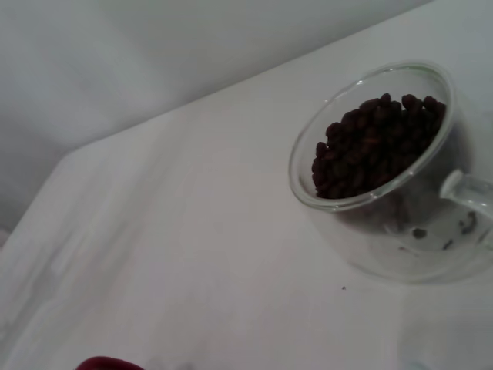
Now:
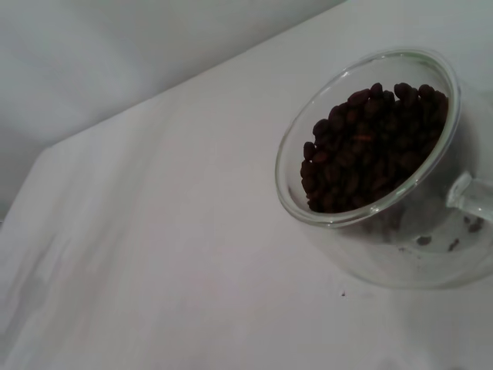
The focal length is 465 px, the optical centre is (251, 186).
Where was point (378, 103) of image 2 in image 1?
[386, 111]
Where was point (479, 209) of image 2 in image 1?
[470, 201]
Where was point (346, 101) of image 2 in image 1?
[357, 108]
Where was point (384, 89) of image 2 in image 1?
[392, 99]
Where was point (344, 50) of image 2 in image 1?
[360, 72]
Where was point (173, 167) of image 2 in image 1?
[191, 173]
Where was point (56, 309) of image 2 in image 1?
[67, 300]
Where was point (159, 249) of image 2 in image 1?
[171, 246]
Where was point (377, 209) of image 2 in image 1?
[376, 196]
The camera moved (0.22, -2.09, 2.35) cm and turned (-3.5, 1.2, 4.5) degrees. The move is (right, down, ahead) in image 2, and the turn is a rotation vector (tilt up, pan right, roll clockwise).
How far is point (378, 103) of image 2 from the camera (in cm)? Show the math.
In image 1: (386, 111)
Lens distortion: small
With the camera's turn undone = (386, 111) rotated by (3.5, -1.2, -4.5) degrees = (370, 72)
Disparity in y = 72 - 103 = -31 px
Pixels from centre = 72 - 186 = -114 px
Depth = (focal length * move down - pixels from centre * move ahead) / disparity = (465 * (-2.09) - (-114) * 2.35) / (-31) = (-971.85 - (-267.9)) / (-31) = -703.95 / (-31) = 22.7 cm
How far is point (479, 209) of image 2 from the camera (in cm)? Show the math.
In image 1: (470, 201)
Lens distortion: small
With the camera's turn undone = (470, 201) rotated by (3.5, -1.2, -4.5) degrees = (458, 156)
Disparity in y = 156 - 209 = -53 px
Pixels from centre = 156 - 186 = -30 px
Depth = (focal length * move down - pixels from centre * move ahead) / disparity = (465 * (-2.09) - (-30) * 2.35) / (-53) = (-971.85 - (-70.5)) / (-53) = -901.35 / (-53) = 17.0 cm
